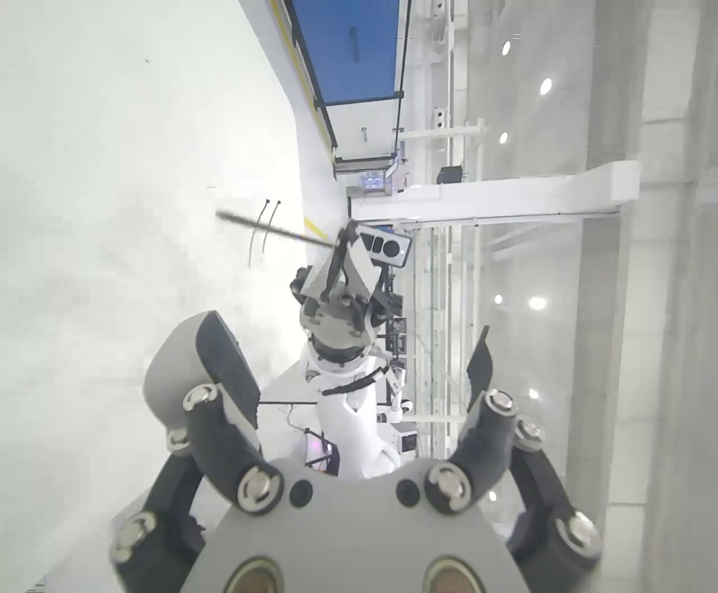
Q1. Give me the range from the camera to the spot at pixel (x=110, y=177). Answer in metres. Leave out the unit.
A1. 0.19

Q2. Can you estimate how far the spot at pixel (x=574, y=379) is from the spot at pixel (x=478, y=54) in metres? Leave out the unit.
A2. 4.42

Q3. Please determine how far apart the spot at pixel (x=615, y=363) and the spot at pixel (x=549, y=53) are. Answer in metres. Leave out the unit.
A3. 3.18

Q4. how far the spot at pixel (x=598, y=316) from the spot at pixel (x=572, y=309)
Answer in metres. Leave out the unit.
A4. 0.27

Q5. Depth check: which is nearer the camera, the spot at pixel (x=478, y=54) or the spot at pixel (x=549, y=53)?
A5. spot at pixel (x=549, y=53)

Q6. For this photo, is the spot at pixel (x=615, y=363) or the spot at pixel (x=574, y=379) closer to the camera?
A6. spot at pixel (x=615, y=363)

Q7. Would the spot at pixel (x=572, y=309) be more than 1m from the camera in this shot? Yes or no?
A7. yes

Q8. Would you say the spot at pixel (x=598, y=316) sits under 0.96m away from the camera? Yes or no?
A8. no

